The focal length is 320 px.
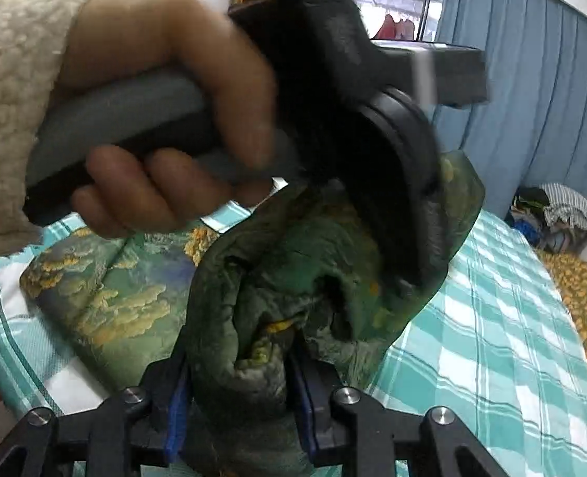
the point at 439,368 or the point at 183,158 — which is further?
the point at 439,368

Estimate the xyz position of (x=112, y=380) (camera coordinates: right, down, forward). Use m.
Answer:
(-0.141, 0.115, 0.207)

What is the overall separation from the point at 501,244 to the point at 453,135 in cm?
129.1

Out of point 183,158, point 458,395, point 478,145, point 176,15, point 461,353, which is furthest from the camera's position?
point 478,145

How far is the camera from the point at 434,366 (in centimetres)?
40.7

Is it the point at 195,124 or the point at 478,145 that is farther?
the point at 478,145

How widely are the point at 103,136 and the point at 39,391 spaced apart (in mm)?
254

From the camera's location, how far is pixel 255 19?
8.3 cm

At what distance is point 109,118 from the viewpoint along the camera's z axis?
0.276ft

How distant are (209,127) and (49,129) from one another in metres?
0.06

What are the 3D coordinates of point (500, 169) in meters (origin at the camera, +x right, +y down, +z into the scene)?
(1.509, -0.494, 1.907)

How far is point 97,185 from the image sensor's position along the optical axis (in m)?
0.09

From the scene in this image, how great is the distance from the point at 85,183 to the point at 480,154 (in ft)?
8.10

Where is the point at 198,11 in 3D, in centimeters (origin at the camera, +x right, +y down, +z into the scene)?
(-2.5, -7.0, 7.6)

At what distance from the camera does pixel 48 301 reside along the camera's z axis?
0.798 feet

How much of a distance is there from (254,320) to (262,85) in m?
0.08

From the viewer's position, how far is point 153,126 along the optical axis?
8.9 centimetres

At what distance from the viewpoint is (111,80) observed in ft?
0.28

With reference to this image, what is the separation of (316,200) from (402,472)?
0.30 meters

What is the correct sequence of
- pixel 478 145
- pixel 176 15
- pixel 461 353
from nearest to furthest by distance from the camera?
pixel 176 15
pixel 461 353
pixel 478 145

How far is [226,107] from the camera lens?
90 millimetres

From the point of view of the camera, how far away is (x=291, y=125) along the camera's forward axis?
0.10m

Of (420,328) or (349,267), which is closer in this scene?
(349,267)
